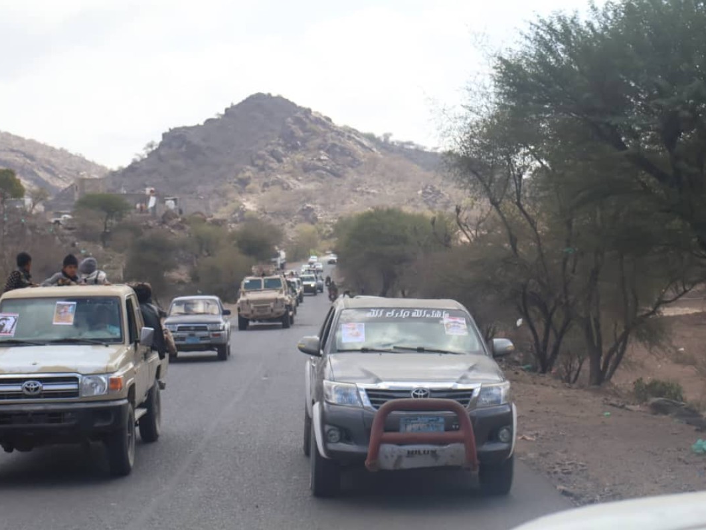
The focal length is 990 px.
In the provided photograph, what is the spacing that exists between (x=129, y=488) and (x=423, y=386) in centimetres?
305

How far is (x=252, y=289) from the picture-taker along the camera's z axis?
1641 inches

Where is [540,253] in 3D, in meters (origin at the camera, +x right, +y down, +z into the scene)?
(5.02, -0.30, 26.46)

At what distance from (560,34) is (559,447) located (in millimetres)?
7602

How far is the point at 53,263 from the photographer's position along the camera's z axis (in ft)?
154

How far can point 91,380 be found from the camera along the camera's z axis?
9.27 meters

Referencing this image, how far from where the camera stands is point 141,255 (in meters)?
74.1

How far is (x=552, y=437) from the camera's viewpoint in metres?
12.2

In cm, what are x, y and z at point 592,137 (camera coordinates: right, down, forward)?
(387, -207, 1606)

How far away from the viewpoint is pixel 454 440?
26.7 feet

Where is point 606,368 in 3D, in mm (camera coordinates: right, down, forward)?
(7071, 2870, 27647)

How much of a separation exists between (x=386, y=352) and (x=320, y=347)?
2.59 ft

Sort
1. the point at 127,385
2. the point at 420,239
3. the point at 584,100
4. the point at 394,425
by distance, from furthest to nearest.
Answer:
the point at 420,239, the point at 584,100, the point at 127,385, the point at 394,425

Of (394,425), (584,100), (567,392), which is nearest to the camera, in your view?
(394,425)

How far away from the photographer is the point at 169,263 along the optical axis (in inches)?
3060

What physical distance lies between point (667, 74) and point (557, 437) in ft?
18.8

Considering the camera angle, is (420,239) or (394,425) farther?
(420,239)

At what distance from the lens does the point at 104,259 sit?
6662 centimetres

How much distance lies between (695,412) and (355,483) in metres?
8.82

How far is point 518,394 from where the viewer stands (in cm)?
1749

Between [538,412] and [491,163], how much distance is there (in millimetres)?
13747

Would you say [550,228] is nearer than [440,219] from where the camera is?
Yes
